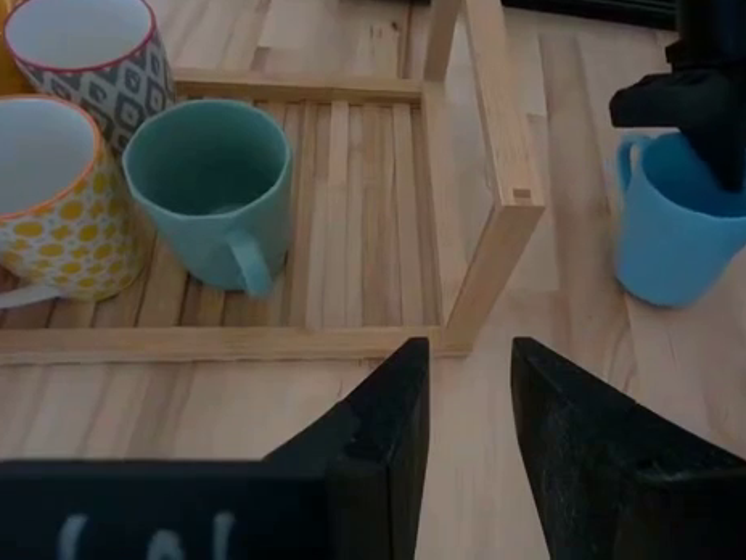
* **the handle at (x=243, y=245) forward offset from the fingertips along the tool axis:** 7 in
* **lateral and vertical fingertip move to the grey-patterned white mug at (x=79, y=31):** left by 9 in / up by 3 in
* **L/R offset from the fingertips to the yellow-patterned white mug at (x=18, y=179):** left by 9 in
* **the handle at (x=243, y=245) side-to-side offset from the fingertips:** left by 4 in
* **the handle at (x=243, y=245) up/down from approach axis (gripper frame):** down by 1 in
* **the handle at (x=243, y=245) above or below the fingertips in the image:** above
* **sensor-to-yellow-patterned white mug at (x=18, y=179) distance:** 11 in
